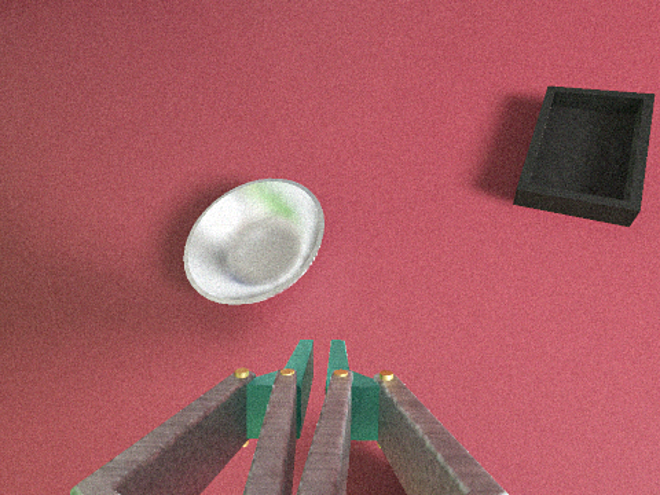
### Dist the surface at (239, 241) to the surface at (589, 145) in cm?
About 24 cm

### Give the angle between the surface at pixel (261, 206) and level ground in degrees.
About 46°

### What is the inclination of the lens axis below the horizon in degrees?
About 55°

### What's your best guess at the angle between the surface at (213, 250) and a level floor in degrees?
About 46°

